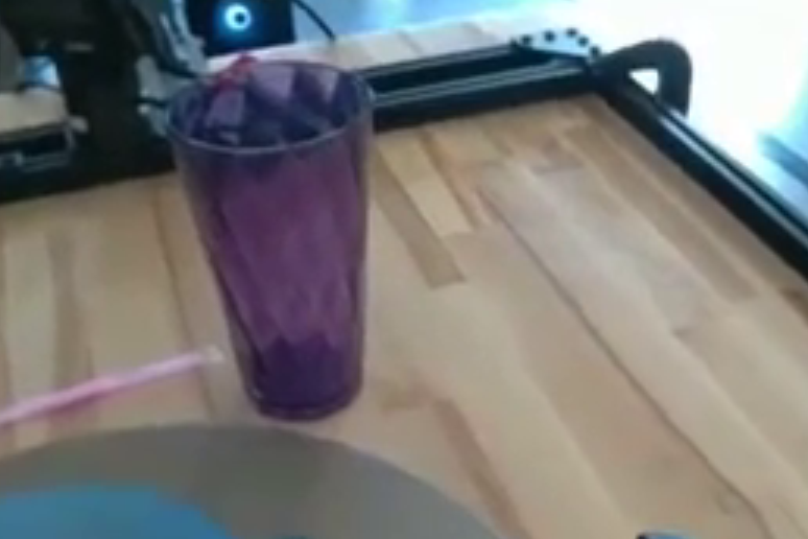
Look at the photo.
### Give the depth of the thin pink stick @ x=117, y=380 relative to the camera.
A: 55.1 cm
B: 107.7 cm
A: 55.1 cm

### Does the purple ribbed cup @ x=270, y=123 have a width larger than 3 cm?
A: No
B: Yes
B: Yes

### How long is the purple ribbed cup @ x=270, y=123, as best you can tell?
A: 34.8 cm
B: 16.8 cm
B: 16.8 cm

